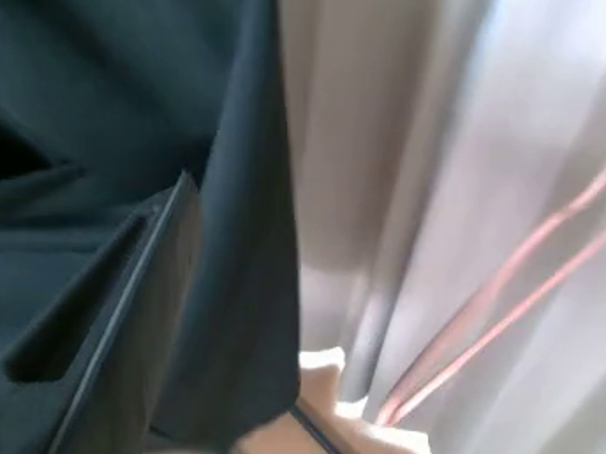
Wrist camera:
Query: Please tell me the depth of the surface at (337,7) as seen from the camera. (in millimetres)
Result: 648
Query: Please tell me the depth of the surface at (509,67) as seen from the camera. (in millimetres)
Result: 535
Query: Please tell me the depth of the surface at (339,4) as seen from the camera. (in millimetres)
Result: 642
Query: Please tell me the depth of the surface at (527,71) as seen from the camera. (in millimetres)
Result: 520
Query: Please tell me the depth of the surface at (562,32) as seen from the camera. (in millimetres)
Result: 470
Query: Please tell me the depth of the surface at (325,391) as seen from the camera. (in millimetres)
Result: 1168
